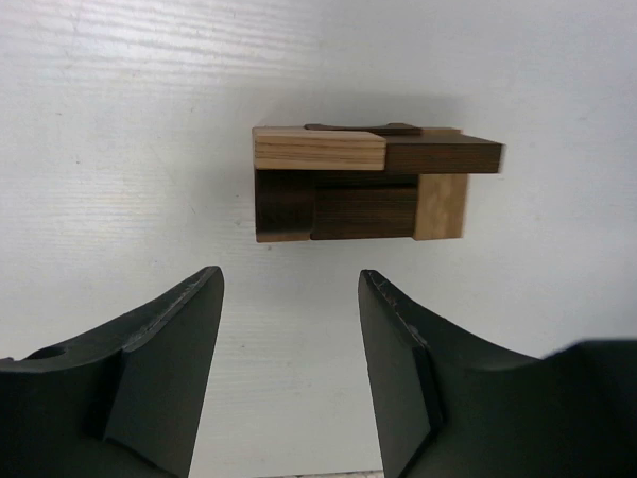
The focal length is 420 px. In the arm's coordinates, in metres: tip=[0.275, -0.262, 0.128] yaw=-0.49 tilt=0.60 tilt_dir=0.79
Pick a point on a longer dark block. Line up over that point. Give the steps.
Longer dark block: at (431, 153)
Spot straight below the gripper: (271, 226)
Offset right in the image ≈ 0.073 m
Offset up in the image ≈ 0.038 m
Image right, in the arm's axes = (cos(yaw), sin(yaw)) = (cos(-0.49), sin(-0.49)) = (0.882, -0.471)
Image up, in the arm's axes = (-sin(yaw), cos(yaw)) = (0.471, 0.882)
Move = offset right * image right + offset up * image up = 0.073 * (0.882, -0.471) + 0.038 * (0.471, 0.882) = (0.082, -0.001) m
Target = tip + move = (0.275, -0.262) + (0.082, -0.001) = (0.357, -0.263) m
Length of the move = sqrt(0.082^2 + (-0.001)^2) = 0.082 m
Lined up to begin with (within 0.02 m)? 0.082 >= 0.02, so no
